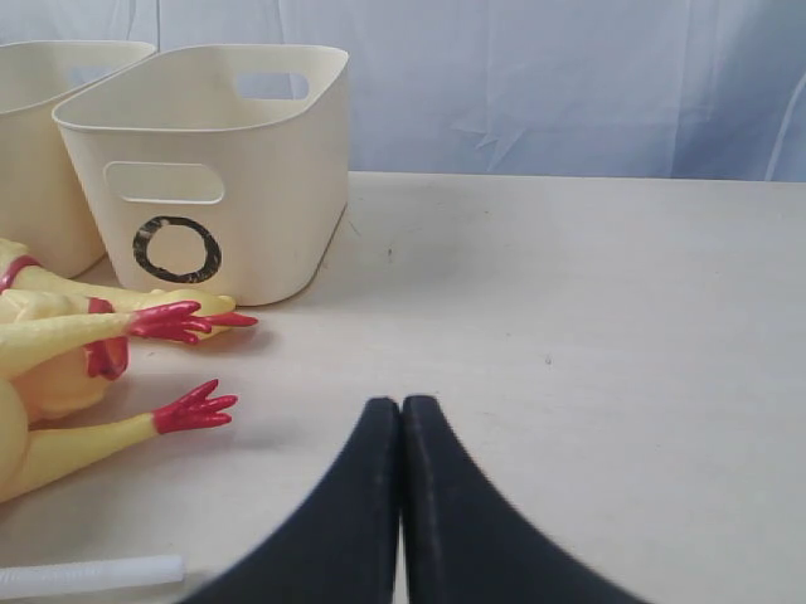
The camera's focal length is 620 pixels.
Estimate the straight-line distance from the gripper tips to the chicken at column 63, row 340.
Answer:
approximately 26.5 cm
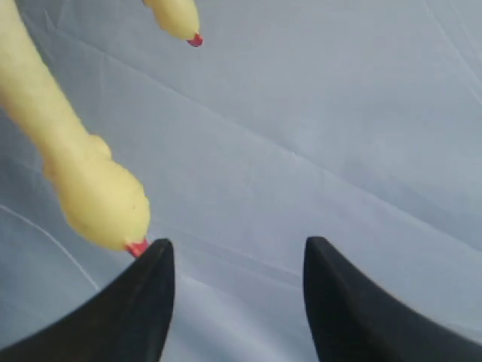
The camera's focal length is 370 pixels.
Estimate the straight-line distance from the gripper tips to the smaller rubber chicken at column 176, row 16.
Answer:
approximately 25.7 cm
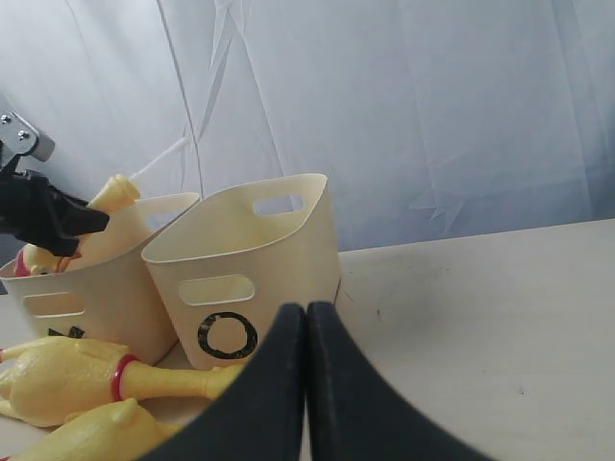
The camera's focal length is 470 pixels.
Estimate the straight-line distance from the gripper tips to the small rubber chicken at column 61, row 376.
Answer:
approximately 42.5 cm
